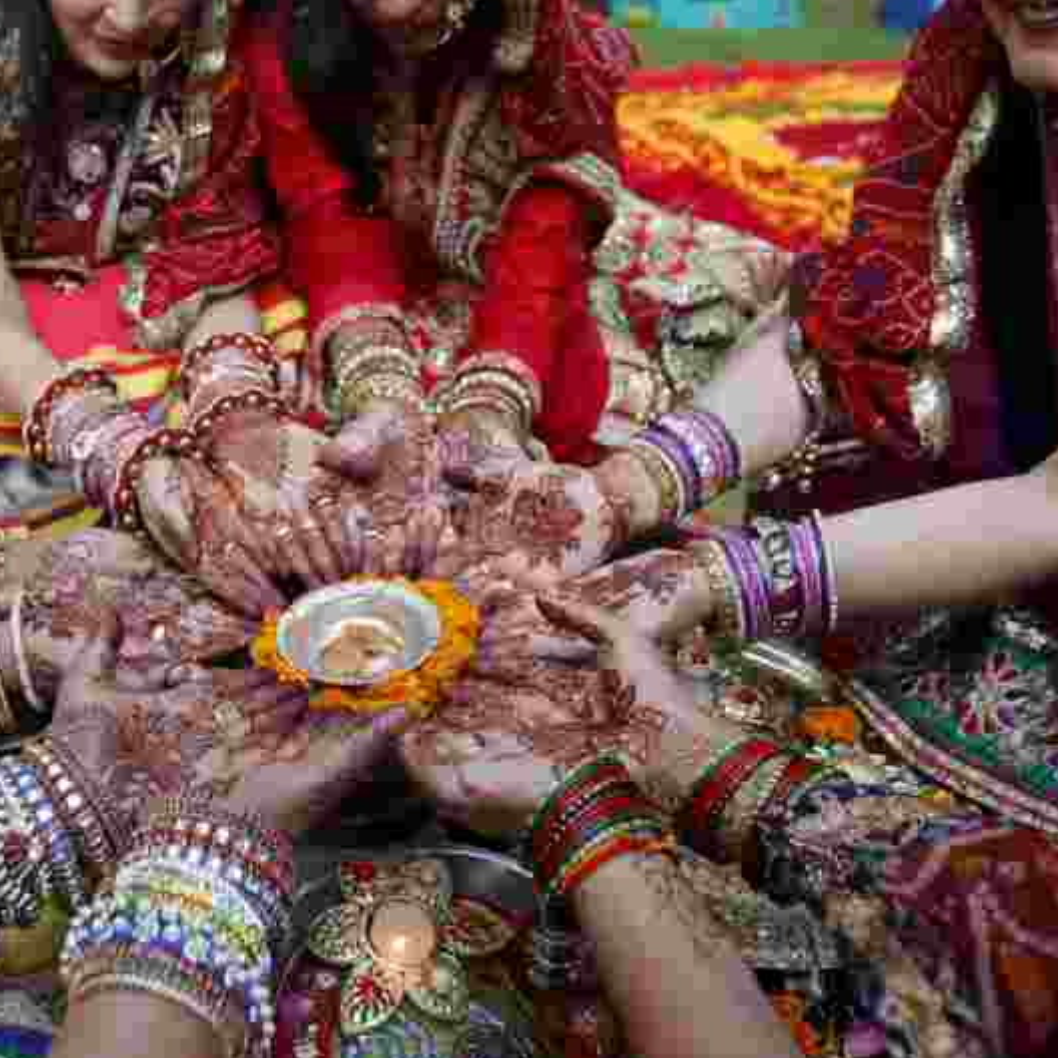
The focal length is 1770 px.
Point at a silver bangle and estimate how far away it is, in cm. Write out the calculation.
Pixel: (21, 652)
Edges: (13, 594), (35, 712)
Span in the image = sqrt((35 - 13)^2 + (712 - 594)^2) = 120 px
Actual span ≈ 6.2 cm
Depth = focal length * actual span / span in the image = 1770 * 6.2 / 120 = 91.5 cm
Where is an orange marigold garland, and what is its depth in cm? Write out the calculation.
Pixel: (403, 684)
Edges: (283, 682), (475, 644)
Span in the image = sqrt((475 - 283)^2 + (682 - 644)^2) = 196 px
Actual span ≈ 9.2 cm
Depth = focal length * actual span / span in the image = 1770 * 9.2 / 196 = 83.1 cm
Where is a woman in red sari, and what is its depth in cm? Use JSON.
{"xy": [35, 189], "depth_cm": 132.4}
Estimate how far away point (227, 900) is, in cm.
71.0
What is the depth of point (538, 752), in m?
0.79
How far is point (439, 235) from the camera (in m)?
1.39
